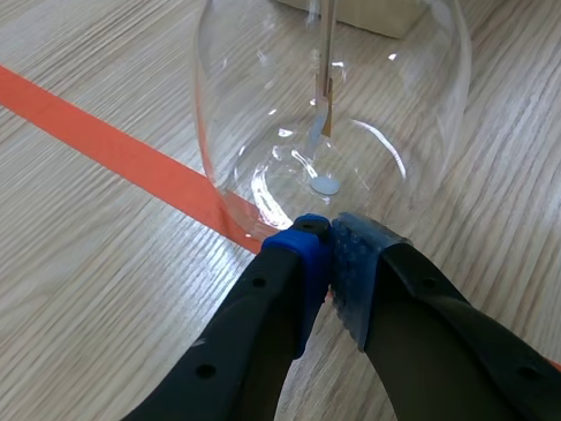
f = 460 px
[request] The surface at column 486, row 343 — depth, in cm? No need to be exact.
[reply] 7 cm from the camera.
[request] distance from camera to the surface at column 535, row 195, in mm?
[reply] It's 187 mm away.
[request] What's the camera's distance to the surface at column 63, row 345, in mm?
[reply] 162 mm from the camera.
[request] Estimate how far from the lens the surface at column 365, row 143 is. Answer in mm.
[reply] 206 mm.
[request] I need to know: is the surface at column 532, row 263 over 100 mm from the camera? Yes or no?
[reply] Yes.
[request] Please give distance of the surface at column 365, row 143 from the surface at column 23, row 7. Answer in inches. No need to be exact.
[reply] Somewhere around 9 in.
